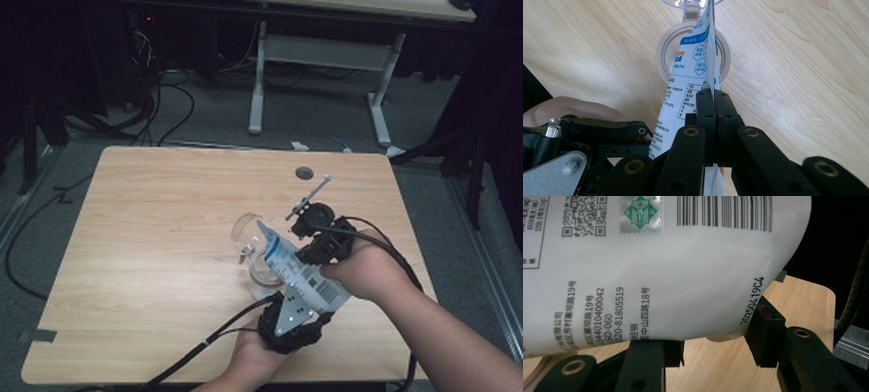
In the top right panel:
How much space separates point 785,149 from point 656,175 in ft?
0.908

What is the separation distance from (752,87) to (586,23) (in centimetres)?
28.0

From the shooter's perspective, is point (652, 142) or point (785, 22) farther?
point (785, 22)

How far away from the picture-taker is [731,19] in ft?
0.932

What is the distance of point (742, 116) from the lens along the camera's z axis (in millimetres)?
280

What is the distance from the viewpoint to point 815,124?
285mm

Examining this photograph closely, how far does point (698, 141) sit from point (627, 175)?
2.7 cm

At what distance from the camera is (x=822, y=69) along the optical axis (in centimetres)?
28.8

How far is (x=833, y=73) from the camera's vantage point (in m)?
0.288

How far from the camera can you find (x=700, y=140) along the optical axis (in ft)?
0.222

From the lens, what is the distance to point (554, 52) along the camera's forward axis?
27.2 cm

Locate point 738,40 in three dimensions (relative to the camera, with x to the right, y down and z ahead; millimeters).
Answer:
(68, -92, 284)

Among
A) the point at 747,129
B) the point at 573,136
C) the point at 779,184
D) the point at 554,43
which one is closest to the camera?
the point at 779,184

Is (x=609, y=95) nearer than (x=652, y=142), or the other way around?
(x=652, y=142)

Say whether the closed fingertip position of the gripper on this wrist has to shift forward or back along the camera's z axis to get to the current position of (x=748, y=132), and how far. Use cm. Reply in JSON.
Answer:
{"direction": "back", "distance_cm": 3.8}

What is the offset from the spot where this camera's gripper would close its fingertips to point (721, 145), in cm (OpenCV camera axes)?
(0.3, 1.5, -2.9)

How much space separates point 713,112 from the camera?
0.085 m

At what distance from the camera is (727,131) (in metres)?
0.081

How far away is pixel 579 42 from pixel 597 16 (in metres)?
0.050

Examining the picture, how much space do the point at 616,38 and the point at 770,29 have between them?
9.69 inches

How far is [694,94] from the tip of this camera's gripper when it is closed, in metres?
0.025

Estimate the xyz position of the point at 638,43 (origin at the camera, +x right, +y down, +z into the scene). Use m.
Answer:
(-0.090, -0.085, 0.277)

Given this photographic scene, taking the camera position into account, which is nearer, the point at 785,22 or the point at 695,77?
the point at 695,77

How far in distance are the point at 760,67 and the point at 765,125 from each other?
0.093 meters

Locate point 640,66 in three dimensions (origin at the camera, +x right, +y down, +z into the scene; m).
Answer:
(-0.087, -0.049, 0.276)

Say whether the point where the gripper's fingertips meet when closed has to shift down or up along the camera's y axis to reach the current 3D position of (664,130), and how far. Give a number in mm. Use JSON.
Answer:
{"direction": "down", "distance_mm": 19}

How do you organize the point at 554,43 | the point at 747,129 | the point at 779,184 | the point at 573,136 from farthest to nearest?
the point at 554,43
the point at 573,136
the point at 747,129
the point at 779,184
